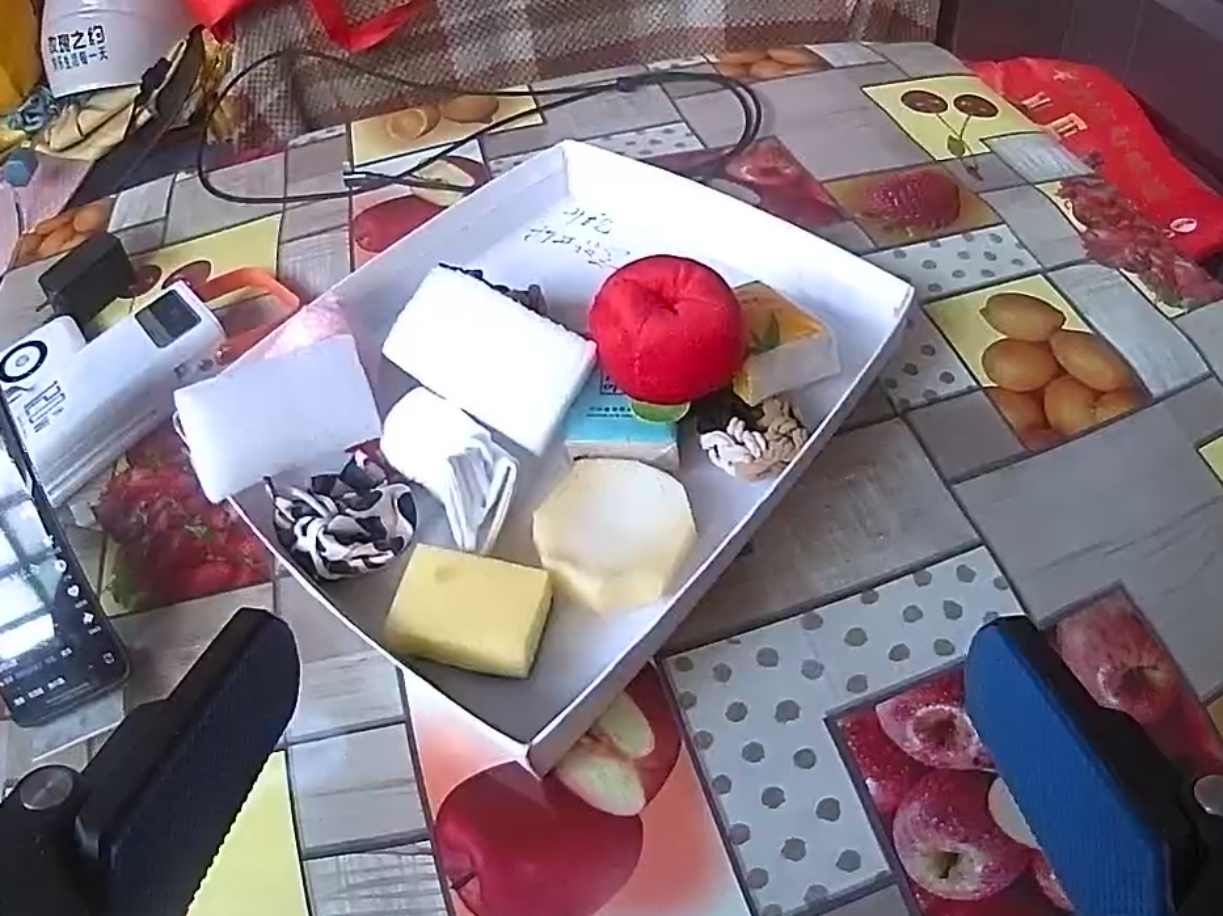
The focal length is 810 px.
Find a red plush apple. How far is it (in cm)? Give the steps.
Location: (669, 329)
Endpoints: (630, 262), (705, 402)
Apparent size = sqrt((705 - 630)^2 + (402 - 262)^2) = 159 px
Actual size: about 7.1 cm
Distance = focal length * actual size / apparent size = 810 * 7.1 / 159 = 36.2 cm
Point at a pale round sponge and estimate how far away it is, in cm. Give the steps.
Location: (616, 532)
Endpoints: (578, 603), (647, 465)
Apparent size = sqrt((647 - 578)^2 + (603 - 465)^2) = 154 px
Actual size: about 6.7 cm
Distance = focal length * actual size / apparent size = 810 * 6.7 / 154 = 35.2 cm
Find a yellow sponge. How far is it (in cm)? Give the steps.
Location: (468, 607)
Endpoints: (455, 667), (481, 556)
Apparent size = sqrt((481 - 455)^2 + (667 - 556)^2) = 114 px
Actual size: about 4.6 cm
Distance = focal length * actual size / apparent size = 810 * 4.6 / 114 = 32.7 cm
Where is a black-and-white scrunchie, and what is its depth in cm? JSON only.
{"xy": [344, 526], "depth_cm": 32.4}
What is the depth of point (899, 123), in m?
0.595
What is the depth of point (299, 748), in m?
0.291
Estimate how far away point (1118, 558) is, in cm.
33.4
